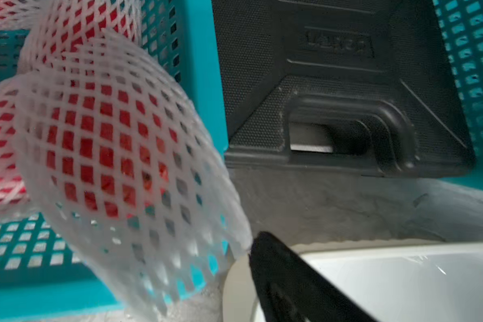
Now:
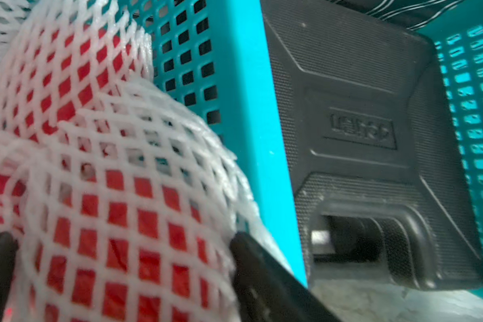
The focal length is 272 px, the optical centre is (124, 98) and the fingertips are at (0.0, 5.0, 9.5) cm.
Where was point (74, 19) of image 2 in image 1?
out of view
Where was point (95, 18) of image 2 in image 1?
out of view
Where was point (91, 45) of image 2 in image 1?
[95, 2]
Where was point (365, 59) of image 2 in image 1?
out of view
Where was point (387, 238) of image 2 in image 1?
[373, 136]
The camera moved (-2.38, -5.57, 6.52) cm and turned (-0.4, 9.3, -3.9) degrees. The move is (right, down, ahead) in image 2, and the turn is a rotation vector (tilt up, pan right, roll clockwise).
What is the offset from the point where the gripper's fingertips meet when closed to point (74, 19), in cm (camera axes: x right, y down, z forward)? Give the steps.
Same point in image 1: out of view, so can't triangulate
Estimated depth ~ 12.7 cm
Right of the camera ~ -2.3 cm
Down from the camera ~ -3.4 cm
From the fingertips = (right, down, depth) - fingertips = (-2.3, -3.4, 12.7) - (0.0, 5.0, 9.5) = (-2.3, -8.4, 3.2) cm
Between the fingers? no
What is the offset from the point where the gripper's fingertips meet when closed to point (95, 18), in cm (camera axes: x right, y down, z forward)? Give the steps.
Same point in image 1: out of view, so can't triangulate
Estimated depth ~ 12.8 cm
Right of the camera ~ -1.4 cm
Down from the camera ~ -3.5 cm
From the fingertips = (right, down, depth) - fingertips = (-1.4, -3.5, 12.8) - (0.0, 5.0, 9.5) = (-1.4, -8.5, 3.3) cm
Between the fingers? no
